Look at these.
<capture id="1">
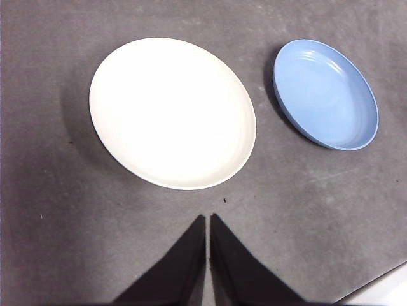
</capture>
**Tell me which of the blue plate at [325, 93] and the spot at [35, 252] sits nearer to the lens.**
spot at [35, 252]

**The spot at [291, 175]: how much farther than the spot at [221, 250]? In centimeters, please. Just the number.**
31.2

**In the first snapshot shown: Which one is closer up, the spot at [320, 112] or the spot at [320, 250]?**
spot at [320, 250]

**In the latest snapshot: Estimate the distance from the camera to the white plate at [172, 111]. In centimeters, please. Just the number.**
36.8

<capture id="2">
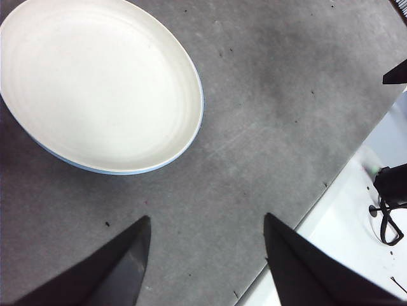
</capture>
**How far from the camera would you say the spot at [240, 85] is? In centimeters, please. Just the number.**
42.2

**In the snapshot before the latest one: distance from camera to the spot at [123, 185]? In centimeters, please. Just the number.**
31.3

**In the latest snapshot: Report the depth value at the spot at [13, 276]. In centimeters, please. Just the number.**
23.4

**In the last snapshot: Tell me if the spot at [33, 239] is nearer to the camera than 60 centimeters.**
Yes.

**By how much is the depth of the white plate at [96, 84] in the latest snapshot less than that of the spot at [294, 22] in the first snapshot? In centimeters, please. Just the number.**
22.8

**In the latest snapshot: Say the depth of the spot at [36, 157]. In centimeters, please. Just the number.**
27.0

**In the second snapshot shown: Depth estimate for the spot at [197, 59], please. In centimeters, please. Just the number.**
39.9

